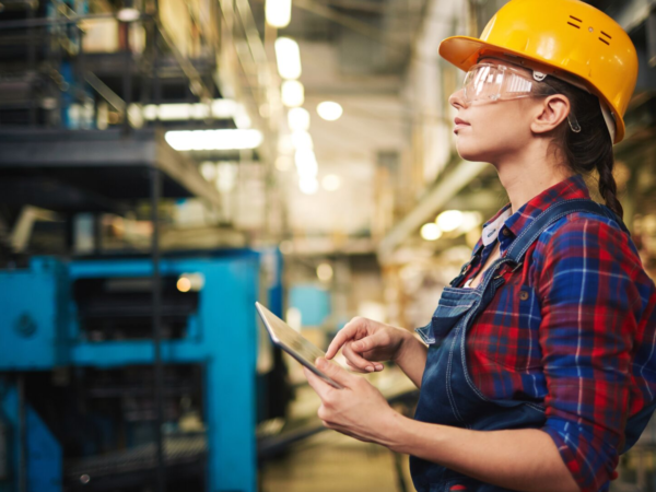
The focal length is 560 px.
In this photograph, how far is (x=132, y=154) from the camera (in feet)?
10.7

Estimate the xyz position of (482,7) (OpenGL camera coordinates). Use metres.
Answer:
(1.52, 2.34, -5.51)

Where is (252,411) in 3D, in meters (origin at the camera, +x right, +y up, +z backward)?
(-0.52, -1.14, -3.88)

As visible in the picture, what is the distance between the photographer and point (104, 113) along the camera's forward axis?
6.76 m

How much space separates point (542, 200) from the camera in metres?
1.33

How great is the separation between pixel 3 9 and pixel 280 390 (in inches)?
183

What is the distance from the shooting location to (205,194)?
14.9ft

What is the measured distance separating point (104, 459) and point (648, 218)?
4691 millimetres

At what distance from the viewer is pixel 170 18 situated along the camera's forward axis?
5.32 metres

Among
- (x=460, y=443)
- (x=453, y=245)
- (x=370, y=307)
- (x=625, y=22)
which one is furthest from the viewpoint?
(x=370, y=307)

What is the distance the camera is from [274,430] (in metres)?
5.03

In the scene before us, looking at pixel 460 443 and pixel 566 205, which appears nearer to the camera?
pixel 460 443

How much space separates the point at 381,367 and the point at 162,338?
2.69 m

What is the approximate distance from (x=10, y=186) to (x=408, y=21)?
15425 millimetres

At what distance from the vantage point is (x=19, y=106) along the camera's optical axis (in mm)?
4168

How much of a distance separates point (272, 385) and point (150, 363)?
2.99m

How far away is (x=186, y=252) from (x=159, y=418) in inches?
82.9

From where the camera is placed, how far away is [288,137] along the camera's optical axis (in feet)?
48.7

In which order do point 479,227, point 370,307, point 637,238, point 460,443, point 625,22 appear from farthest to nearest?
1. point 370,307
2. point 479,227
3. point 637,238
4. point 625,22
5. point 460,443

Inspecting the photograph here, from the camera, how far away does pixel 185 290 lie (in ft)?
14.2

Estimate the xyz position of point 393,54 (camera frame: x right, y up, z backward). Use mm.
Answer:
(2315, 6829, -20016)

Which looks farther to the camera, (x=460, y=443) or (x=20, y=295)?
(x=20, y=295)
